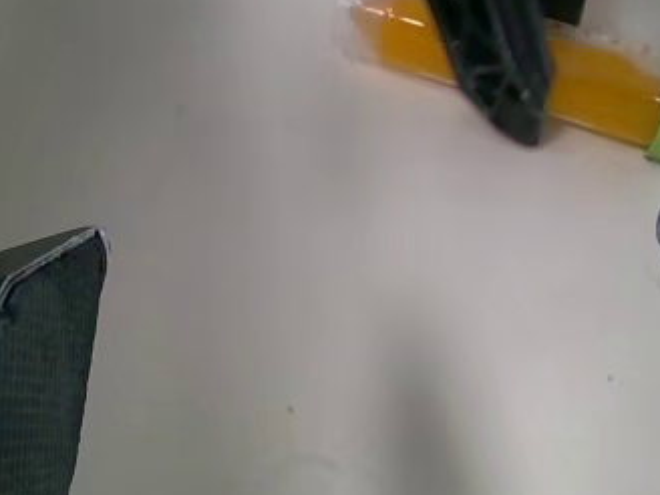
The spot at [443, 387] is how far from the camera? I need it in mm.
roughly 191 mm
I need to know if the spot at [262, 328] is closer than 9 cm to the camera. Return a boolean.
false
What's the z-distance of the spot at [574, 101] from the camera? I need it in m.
roughly 0.232 m
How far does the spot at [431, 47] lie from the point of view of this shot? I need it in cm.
roughly 24.3 cm
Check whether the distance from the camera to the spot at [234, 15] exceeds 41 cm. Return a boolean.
false
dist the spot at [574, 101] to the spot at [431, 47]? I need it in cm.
roughly 4.6 cm
